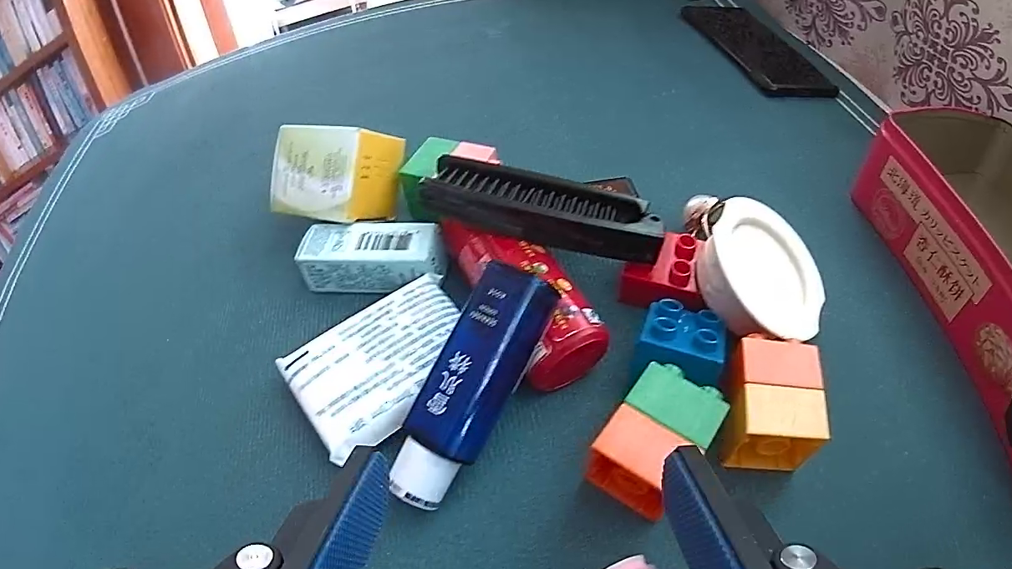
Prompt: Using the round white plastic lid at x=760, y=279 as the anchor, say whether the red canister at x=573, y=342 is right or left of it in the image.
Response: left

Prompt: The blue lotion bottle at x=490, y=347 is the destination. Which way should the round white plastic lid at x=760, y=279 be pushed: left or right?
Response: left

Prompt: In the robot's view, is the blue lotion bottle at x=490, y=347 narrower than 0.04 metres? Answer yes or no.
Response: yes

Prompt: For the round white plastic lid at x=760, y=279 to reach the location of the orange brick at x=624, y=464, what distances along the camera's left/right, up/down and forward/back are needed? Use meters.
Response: 0.063 left, then 0.060 down, then 0.037 back

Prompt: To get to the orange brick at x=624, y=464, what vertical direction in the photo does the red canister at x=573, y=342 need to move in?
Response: down

